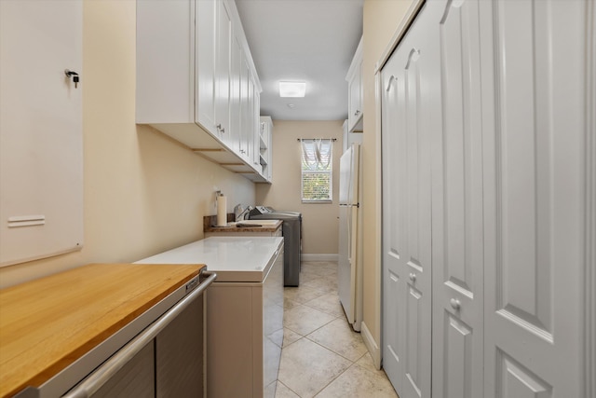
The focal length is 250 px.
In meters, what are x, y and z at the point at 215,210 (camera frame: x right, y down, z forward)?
(-0.81, 0.11, 2.43)

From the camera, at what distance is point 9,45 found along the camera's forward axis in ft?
2.31

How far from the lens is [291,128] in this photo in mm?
5039

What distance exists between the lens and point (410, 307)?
1.34 meters

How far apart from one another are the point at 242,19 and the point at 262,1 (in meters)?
0.30

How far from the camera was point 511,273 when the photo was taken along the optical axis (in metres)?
0.69

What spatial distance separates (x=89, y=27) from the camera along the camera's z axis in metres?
1.00

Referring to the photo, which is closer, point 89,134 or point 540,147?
point 540,147

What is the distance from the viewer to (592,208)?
1.67 feet

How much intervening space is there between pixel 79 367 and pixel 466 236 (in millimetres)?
1077

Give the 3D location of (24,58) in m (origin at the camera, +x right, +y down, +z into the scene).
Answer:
(-0.82, -0.42, 0.74)

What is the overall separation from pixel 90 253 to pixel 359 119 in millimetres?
2240

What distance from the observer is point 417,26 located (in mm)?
1229

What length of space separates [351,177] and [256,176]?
196 cm

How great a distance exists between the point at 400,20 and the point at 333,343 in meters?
2.31

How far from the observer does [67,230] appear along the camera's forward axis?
882mm

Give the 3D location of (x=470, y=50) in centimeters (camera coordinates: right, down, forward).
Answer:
(60, -51, 86)

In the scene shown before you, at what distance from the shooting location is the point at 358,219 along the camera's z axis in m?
2.21

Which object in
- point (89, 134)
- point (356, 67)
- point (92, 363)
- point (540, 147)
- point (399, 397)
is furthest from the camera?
point (356, 67)

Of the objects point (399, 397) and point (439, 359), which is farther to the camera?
point (399, 397)

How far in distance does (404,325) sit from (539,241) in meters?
1.00

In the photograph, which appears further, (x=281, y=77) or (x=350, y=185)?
(x=281, y=77)

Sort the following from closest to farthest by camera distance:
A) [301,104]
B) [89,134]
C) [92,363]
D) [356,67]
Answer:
1. [92,363]
2. [89,134]
3. [356,67]
4. [301,104]
